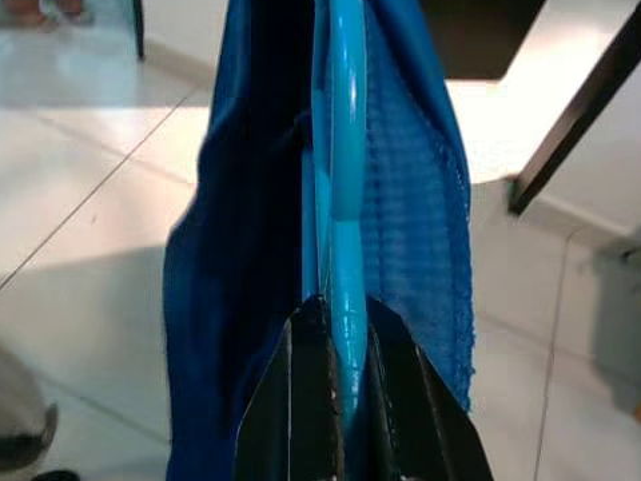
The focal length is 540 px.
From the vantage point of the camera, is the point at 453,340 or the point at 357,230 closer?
the point at 357,230

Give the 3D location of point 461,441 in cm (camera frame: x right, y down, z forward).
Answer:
(1.8, 2.6, 7.1)

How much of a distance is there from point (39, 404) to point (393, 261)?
508 mm

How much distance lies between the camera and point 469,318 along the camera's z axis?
0.148 m

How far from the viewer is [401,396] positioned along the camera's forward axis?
0.074m

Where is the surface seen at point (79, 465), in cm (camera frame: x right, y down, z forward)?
(-38.8, 36.1, 84.4)

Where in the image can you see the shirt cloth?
[229, 262]

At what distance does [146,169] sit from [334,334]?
122.1 cm

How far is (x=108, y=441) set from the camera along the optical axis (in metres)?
0.872

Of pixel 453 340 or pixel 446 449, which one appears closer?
pixel 446 449

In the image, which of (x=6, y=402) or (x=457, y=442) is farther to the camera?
(x=6, y=402)

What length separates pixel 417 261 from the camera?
139mm

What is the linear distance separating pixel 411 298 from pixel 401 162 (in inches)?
1.43

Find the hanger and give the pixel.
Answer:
(346, 194)

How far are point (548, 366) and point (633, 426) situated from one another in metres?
0.181

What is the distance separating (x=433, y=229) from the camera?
0.471 ft

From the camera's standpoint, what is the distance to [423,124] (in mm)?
160

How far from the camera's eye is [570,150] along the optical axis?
114.1cm

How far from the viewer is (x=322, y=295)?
0.092 metres
